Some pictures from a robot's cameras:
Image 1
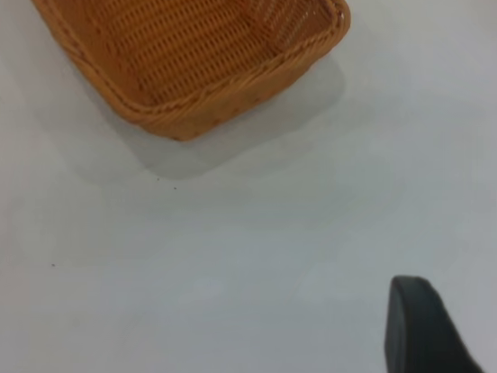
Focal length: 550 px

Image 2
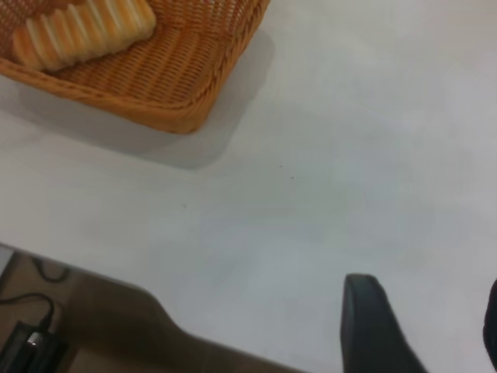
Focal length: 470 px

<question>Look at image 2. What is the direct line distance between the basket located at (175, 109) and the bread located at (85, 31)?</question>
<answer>approx. 6.0 inches</answer>
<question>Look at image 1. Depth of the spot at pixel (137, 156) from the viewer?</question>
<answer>approx. 18.5 inches</answer>
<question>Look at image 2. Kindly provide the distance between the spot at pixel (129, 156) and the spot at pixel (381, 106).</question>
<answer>approx. 10.5 inches</answer>
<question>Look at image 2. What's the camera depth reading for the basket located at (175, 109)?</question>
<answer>approx. 15.3 inches</answer>
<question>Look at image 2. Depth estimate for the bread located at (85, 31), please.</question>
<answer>approx. 18.3 inches</answer>
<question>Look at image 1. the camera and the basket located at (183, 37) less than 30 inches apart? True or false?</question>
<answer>true</answer>
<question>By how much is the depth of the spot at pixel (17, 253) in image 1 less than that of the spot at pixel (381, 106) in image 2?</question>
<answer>2.8 inches</answer>
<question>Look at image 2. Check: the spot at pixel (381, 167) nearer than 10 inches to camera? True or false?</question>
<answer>false</answer>
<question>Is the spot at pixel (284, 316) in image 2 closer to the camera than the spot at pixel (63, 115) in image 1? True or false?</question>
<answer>true</answer>
